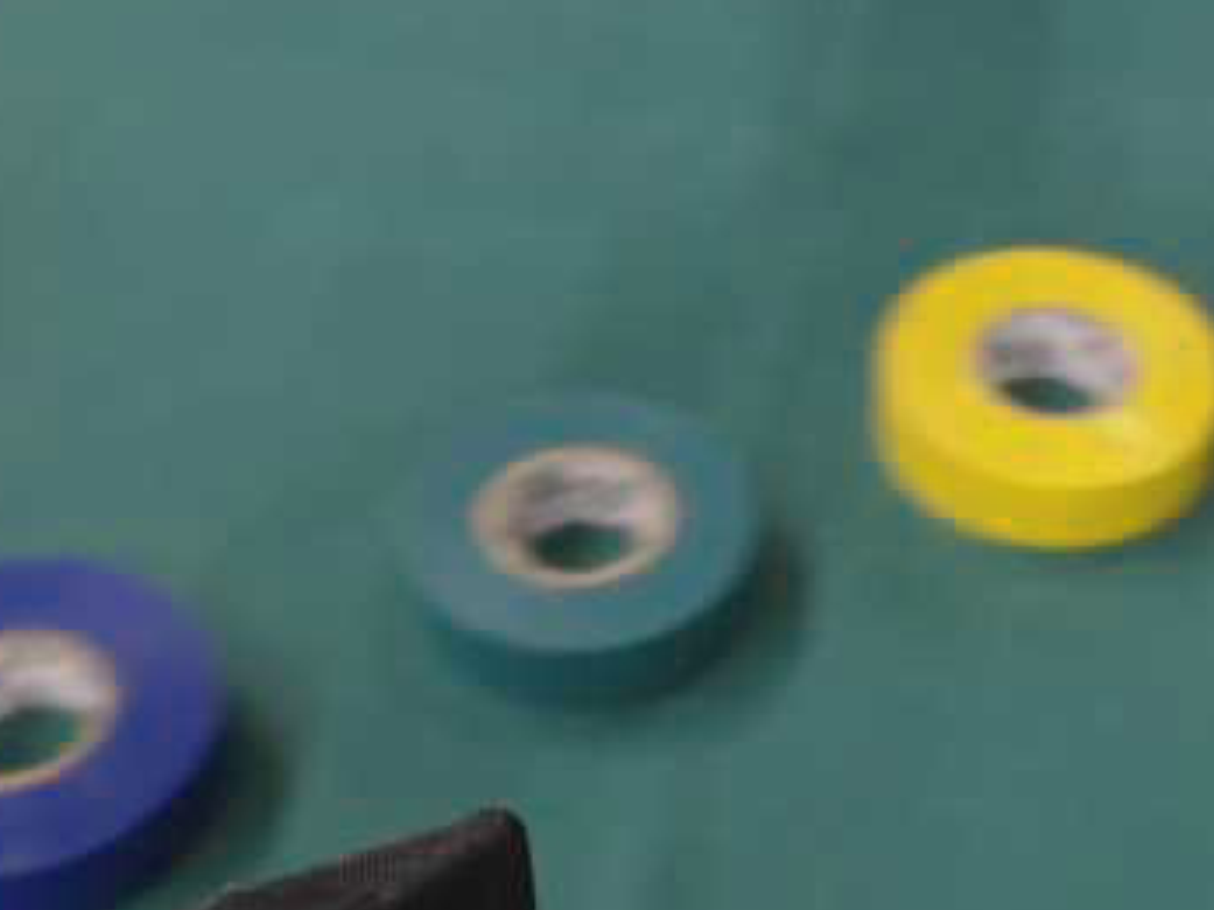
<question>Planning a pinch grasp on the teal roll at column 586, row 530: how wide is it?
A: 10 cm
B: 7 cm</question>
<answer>B</answer>
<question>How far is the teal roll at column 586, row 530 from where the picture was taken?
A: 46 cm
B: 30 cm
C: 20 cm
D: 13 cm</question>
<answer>A</answer>
